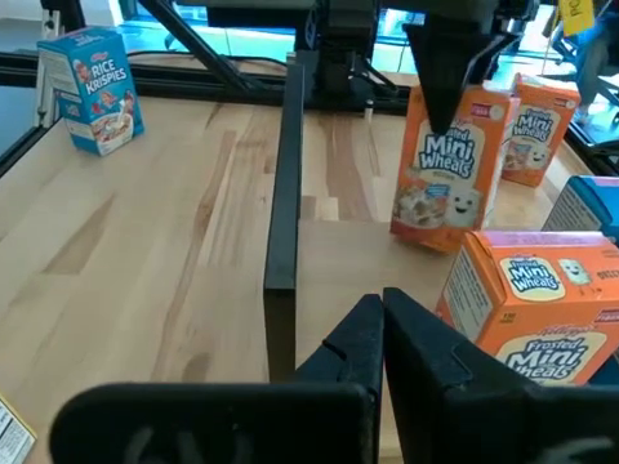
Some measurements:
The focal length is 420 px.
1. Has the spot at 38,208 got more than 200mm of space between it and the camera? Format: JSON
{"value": true}
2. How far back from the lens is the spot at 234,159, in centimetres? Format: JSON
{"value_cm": 53}
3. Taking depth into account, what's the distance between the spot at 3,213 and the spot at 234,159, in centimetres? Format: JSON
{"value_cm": 24}
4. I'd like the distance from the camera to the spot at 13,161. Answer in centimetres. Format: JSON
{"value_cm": 50}
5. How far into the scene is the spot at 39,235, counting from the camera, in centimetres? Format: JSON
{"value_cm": 41}
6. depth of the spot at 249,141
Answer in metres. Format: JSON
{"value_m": 0.56}
